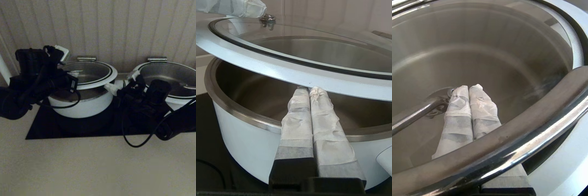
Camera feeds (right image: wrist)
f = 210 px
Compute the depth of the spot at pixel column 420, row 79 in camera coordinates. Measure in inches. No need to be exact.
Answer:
roughly 14 inches
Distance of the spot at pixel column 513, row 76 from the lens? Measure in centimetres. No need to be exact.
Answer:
roughly 32 centimetres
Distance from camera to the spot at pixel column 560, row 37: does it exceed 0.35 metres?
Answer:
nope
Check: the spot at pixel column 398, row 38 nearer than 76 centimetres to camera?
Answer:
yep
